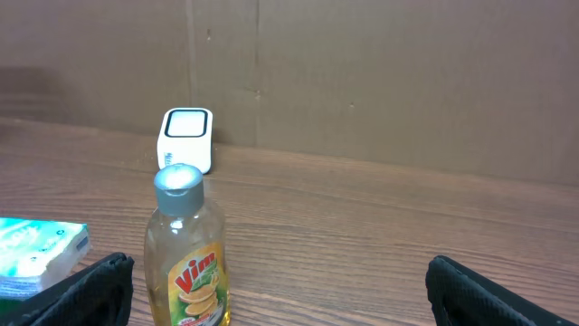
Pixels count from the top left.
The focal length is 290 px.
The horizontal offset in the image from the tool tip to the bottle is seventy-one millimetres left.
